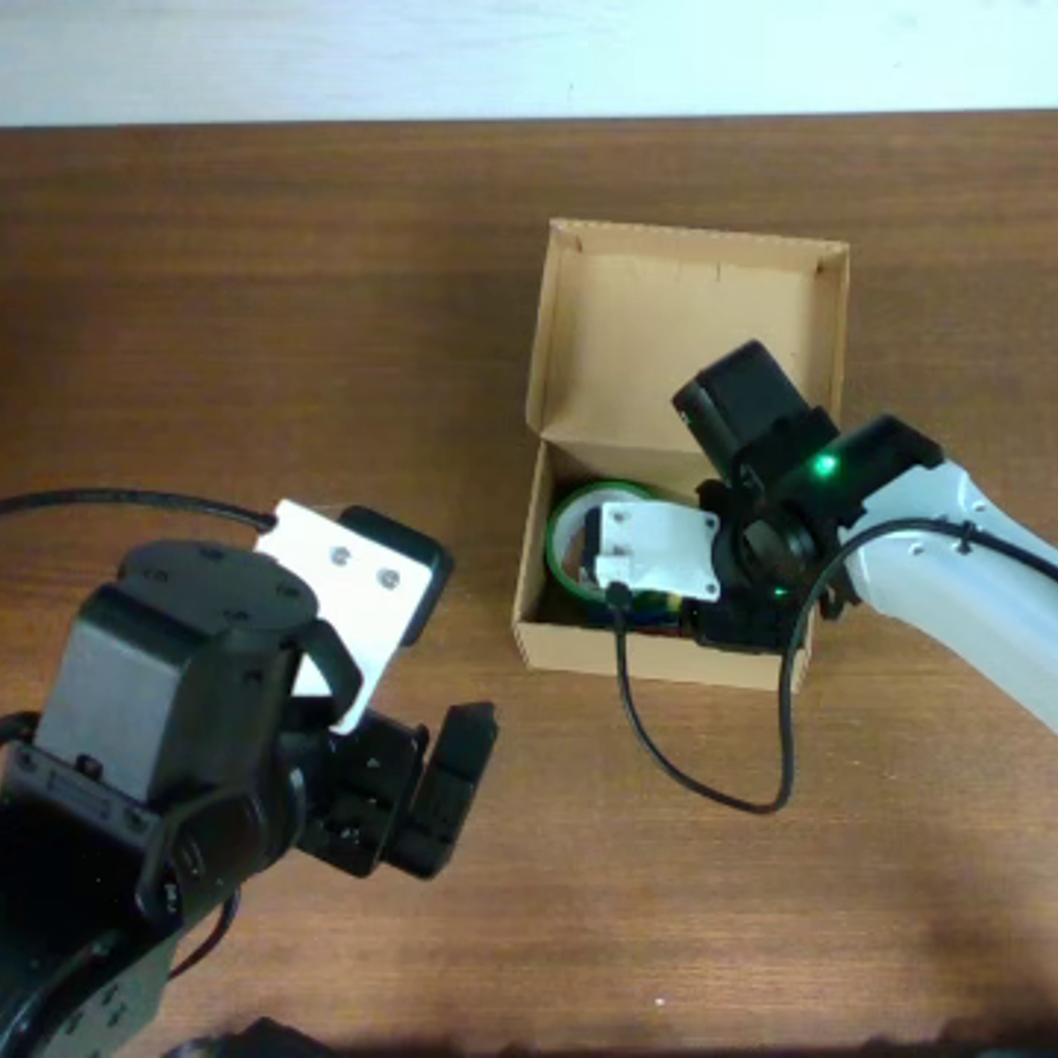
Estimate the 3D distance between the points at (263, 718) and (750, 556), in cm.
37.4
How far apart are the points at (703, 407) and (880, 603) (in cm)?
15.4
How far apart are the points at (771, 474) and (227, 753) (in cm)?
34.7
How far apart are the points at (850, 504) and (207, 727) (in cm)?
31.1
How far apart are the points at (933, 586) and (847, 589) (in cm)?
6.9
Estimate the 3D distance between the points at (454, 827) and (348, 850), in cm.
4.0
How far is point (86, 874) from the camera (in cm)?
38.1
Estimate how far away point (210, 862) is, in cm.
41.4
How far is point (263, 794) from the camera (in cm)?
44.7
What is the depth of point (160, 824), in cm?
37.2
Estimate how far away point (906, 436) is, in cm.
62.7
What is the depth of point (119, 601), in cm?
36.7
